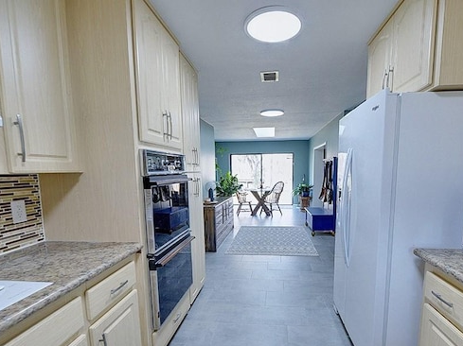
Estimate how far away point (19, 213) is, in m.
1.421
